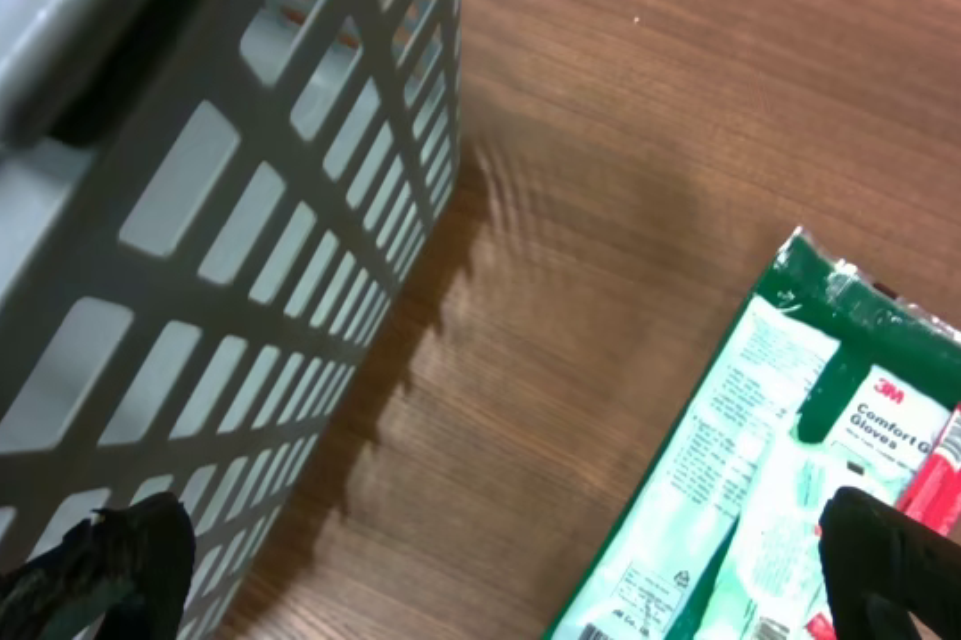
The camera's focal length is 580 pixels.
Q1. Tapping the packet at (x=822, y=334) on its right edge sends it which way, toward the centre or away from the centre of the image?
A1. Toward the centre

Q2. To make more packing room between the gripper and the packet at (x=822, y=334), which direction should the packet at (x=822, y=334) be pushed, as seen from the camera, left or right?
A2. Right

